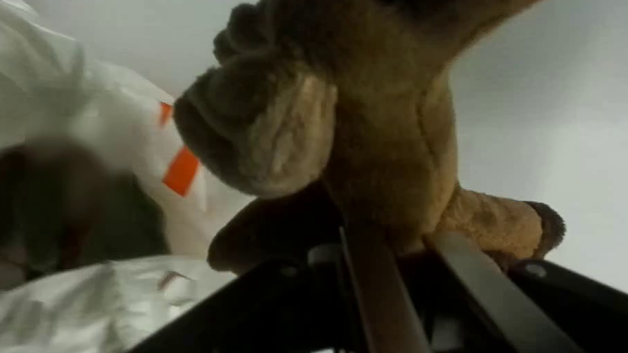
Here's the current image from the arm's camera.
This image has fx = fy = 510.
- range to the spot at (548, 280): 12 cm.
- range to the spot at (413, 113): 12 cm.
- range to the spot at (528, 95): 29 cm.
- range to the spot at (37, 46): 29 cm.
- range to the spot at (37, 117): 34 cm.
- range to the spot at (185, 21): 34 cm.
